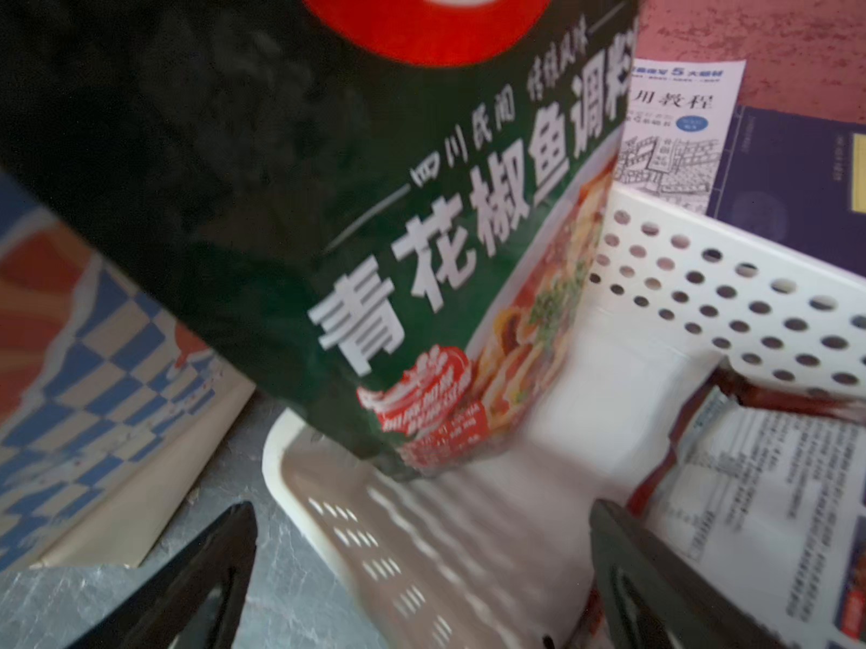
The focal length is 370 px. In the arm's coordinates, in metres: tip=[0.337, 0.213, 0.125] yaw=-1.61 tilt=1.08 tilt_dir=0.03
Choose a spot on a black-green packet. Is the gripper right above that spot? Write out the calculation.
Black-green packet: at (296, 197)
Spot straight below the gripper: (446, 559)
Gap right in the picture ~ -0.015 m
Gap up in the picture ~ 0.041 m
Picture right, in the arm's axes = (cos(yaw), sin(yaw)) = (cos(-1.61), sin(-1.61)) = (-0.039, -0.999)
Picture up, in the arm's axes = (-sin(yaw), cos(yaw)) = (0.999, -0.039)
Move = gap right * picture right + gap up * picture up = -0.015 * (-0.039, -0.999) + 0.041 * (0.999, -0.039) = (0.042, 0.013) m
New position = tip + move = (0.337, 0.213) + (0.042, 0.013) = (0.379, 0.226) m
Distance to move = sqrt(0.042**2 + 0.013**2) = 0.044 m
Lined up (within 0.02 m)? 0.044 >= 0.02, so no
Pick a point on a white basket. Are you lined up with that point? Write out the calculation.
White basket: at (747, 291)
Spot straight below the gripper: (446, 559)
Gap right in the picture ~ 0.162 m
Gap up in the picture ~ 0.106 m
Picture right, in the arm's axes = (cos(yaw), sin(yaw)) = (cos(-1.61), sin(-1.61)) = (-0.039, -0.999)
Picture up, in the arm's axes = (-sin(yaw), cos(yaw)) = (0.999, -0.039)
Move = gap right * picture right + gap up * picture up = 0.162 * (-0.039, -0.999) + 0.106 * (0.999, -0.039) = (0.100, -0.166) m
New position = tip + move = (0.337, 0.213) + (0.100, -0.166) = (0.437, 0.047) m
Distance to move = sqrt(0.100**2 + (-0.166)**2) = 0.194 m
Lined up (within 0.02 m)? 0.194 >= 0.02, so no
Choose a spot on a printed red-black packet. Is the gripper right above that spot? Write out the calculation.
Printed red-black packet: at (803, 505)
Spot straight below the gripper: (446, 559)
Gap right in the picture ~ 0.145 m
Gap up in the picture ~ 0.014 m
Picture right, in the arm's axes = (cos(yaw), sin(yaw)) = (cos(-1.61), sin(-1.61)) = (-0.039, -0.999)
Picture up, in the arm's axes = (-sin(yaw), cos(yaw)) = (0.999, -0.039)
Move = gap right * picture right + gap up * picture up = 0.145 * (-0.039, -0.999) + 0.014 * (0.999, -0.039) = (0.008, -0.145) m
New position = tip + move = (0.337, 0.213) + (0.008, -0.145) = (0.345, 0.068) m
Distance to move = sqrt(0.008**2 + (-0.145)**2) = 0.145 m
Lined up (within 0.02 m)? 0.145 >= 0.02, so no
